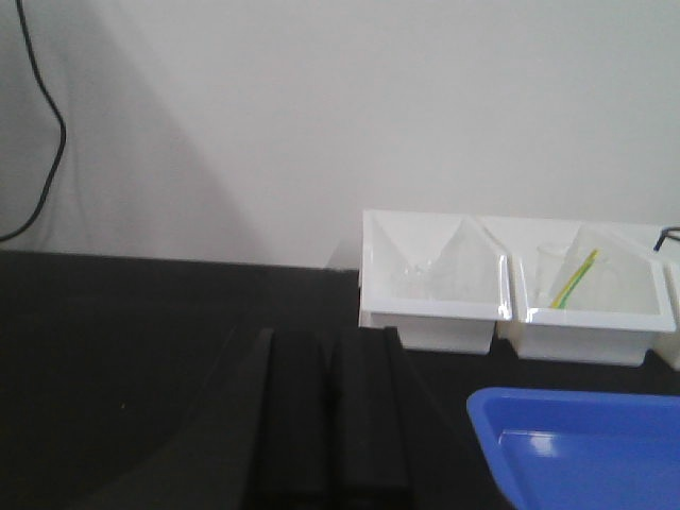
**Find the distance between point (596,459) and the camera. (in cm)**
around 40.4 cm

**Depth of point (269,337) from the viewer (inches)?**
around 4.3 in

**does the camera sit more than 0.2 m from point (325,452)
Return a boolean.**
false

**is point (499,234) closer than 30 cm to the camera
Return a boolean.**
false

